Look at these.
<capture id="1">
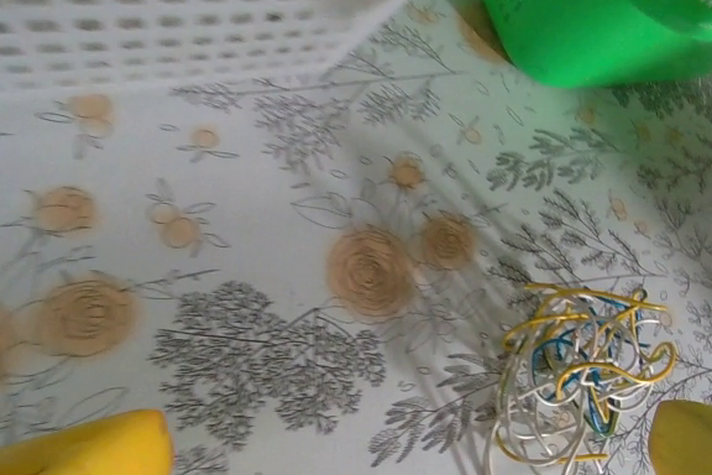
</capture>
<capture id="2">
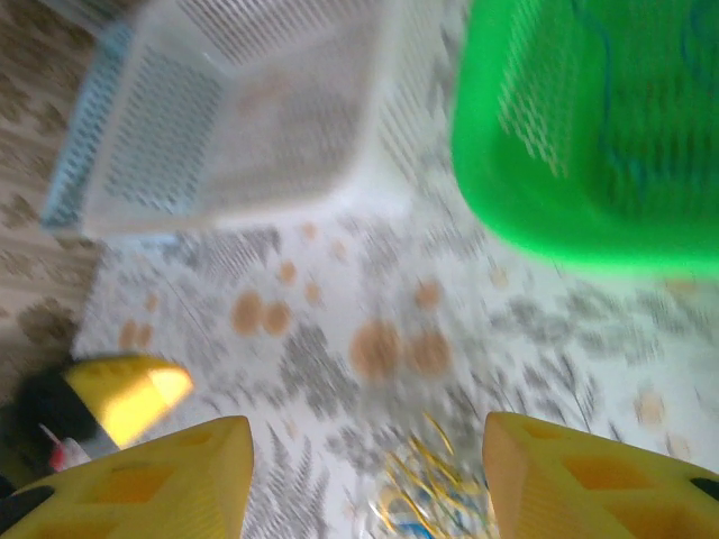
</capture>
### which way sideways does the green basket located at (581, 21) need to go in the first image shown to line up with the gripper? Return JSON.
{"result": "left"}

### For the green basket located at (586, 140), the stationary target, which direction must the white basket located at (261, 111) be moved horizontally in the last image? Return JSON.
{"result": "right"}

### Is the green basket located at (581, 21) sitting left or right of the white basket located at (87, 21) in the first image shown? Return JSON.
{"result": "right"}

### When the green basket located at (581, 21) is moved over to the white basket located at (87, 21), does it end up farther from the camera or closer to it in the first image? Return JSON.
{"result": "closer"}

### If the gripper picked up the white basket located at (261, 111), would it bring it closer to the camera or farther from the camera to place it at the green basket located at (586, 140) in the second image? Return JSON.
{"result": "closer"}

